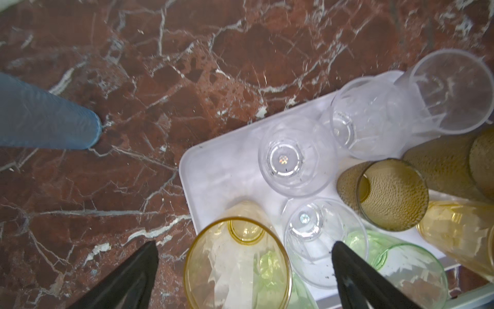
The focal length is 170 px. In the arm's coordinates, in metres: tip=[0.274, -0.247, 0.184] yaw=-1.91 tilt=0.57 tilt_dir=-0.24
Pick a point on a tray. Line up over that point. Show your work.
Tray: at (222, 178)
Where the gripper would land: (251, 200)
Offset right in the picture ≈ -0.046 m
Offset up in the picture ≈ 0.031 m
Picture right, in the arm's axes = (cos(yaw), sin(yaw)) = (cos(-1.91), sin(-1.91)) = (-0.333, -0.943)
Picture up, in the arm's axes = (-sin(yaw), cos(yaw)) = (0.943, -0.333)
Move = offset right · picture right + offset up · picture up = -0.046 · (-0.333, -0.943) + 0.031 · (0.943, -0.333) = (0.045, 0.033) m
Target = tip + move = (0.274, -0.247) + (0.045, 0.033) = (0.319, -0.214) m
Length of the move = √(0.045² + 0.033²) = 0.056 m
Lined up before moving (within 0.02 m)? 0.056 ≥ 0.02, so no
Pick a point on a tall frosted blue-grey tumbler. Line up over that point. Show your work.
Tall frosted blue-grey tumbler: at (42, 120)
Where the gripper would land: (251, 200)
Offset right in the picture ≈ -0.257 m
Offset up in the picture ≈ 0.101 m
Picture right, in the arm's axes = (cos(yaw), sin(yaw)) = (cos(-1.91), sin(-1.91)) = (-0.333, -0.943)
Picture up, in the arm's axes = (-sin(yaw), cos(yaw)) = (0.943, -0.333)
Move = offset right · picture right + offset up · picture up = -0.257 · (-0.333, -0.943) + 0.101 · (0.943, -0.333) = (0.181, 0.209) m
Target = tip + move = (0.274, -0.247) + (0.181, 0.209) = (0.455, -0.038) m
Length of the move = √(0.181² + 0.209²) = 0.276 m
Lined up before moving (within 0.02 m)? 0.276 ≥ 0.02, so no
